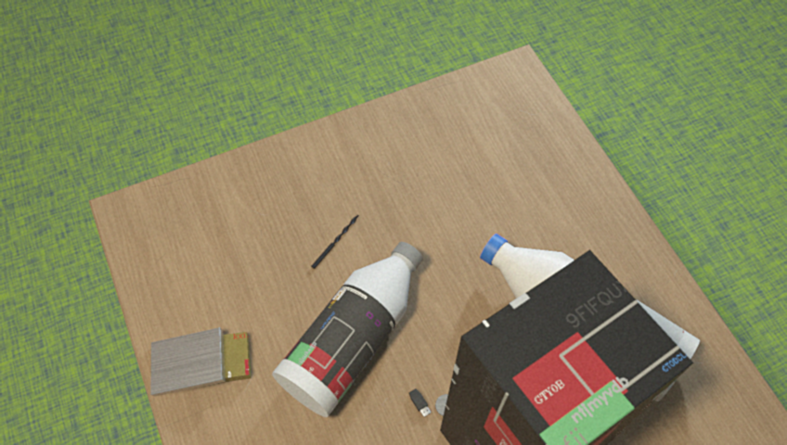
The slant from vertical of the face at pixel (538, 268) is 61 deg.
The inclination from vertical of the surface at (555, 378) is 90 deg.
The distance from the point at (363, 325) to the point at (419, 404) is 9.5 cm.
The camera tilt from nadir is 29 deg.
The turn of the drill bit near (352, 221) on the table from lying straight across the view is 54 deg.
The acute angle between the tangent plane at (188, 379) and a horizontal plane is 12 deg.
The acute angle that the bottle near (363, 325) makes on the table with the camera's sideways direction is 55 deg.
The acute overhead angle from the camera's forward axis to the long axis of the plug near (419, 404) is 32 deg.
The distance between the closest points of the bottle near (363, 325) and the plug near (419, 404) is 4.8 cm.
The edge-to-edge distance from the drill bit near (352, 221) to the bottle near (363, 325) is 5.1 cm.
